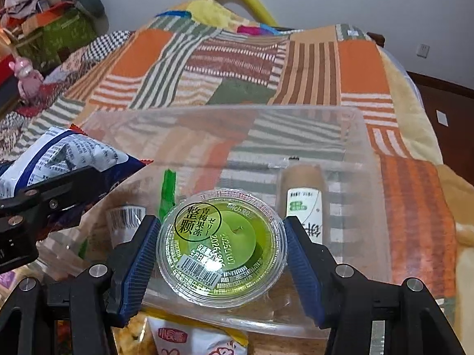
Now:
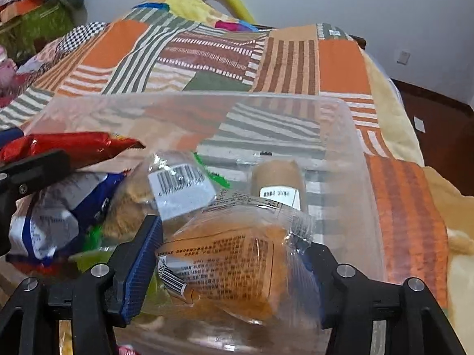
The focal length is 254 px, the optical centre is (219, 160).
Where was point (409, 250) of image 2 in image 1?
[419, 243]
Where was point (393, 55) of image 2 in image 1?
[414, 48]
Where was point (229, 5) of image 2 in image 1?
[250, 8]
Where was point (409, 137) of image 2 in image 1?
[427, 134]
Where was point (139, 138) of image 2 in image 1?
[175, 145]
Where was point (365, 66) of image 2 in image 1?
[383, 66]
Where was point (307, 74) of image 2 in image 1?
[328, 76]
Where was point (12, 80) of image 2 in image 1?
[39, 90]
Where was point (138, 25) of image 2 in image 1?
[162, 34]
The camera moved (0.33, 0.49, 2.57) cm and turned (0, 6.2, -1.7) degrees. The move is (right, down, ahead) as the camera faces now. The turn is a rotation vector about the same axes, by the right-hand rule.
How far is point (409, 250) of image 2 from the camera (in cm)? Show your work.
In image 1: (419, 243)
Lens distortion: too large to triangulate
Depth ≈ 13.5 cm
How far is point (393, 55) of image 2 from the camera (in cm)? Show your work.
In image 1: (414, 48)
Lens distortion: too large to triangulate
Depth ≈ 125.3 cm
